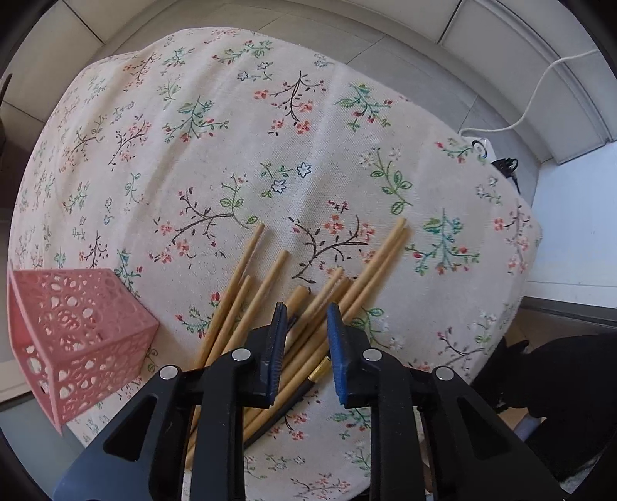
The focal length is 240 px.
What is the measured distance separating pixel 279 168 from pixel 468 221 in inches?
5.30

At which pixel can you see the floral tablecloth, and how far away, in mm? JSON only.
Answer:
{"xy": [239, 116], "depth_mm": 147}

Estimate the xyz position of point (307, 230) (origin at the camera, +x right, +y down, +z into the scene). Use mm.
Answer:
(0, -13, 143)

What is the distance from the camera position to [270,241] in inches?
5.66

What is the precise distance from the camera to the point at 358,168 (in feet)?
0.470

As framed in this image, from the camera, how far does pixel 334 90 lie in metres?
0.145

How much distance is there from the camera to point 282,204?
0.144 metres

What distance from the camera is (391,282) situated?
14.1 cm

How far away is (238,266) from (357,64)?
0.556 meters

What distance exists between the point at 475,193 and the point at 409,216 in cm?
6.1

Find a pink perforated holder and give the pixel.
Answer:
(73, 339)

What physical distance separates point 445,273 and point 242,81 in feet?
0.682

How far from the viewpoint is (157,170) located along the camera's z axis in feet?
0.482

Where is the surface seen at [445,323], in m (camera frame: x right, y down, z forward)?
(0.093, 0.049, 0.137)

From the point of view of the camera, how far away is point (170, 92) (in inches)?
5.93

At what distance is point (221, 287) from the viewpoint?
0.143 meters
